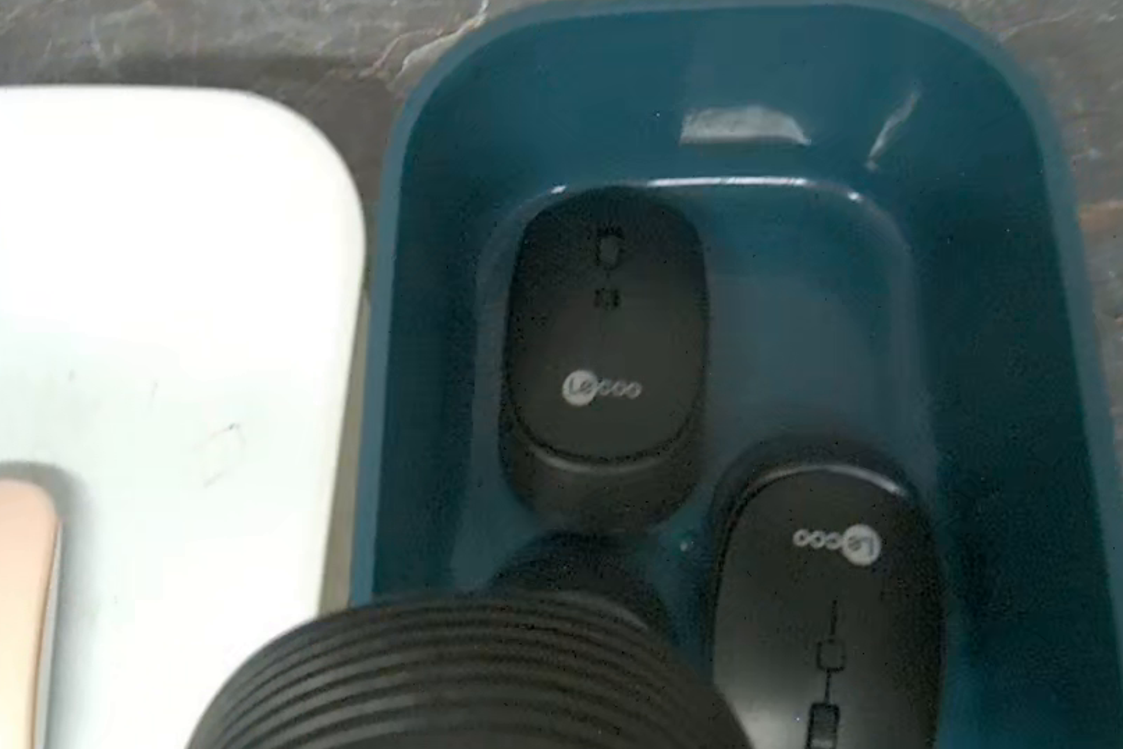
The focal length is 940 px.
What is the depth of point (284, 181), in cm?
24.9
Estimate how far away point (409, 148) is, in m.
0.237
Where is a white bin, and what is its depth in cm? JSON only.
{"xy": [67, 272], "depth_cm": 29.8}
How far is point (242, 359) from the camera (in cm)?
29.4
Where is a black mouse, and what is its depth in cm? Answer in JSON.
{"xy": [828, 579], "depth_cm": 23.2}
